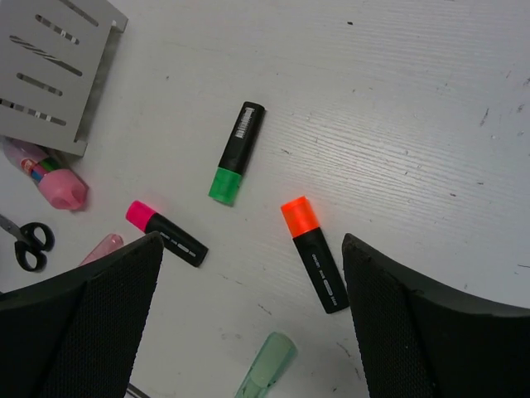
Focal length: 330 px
Q: will need to grip the orange-capped highlighter at pixel (299, 215), how wide is it
A: 1.0 in
Q: The orange-capped highlighter at pixel (299, 215) — how long is it?
A: 4.1 in
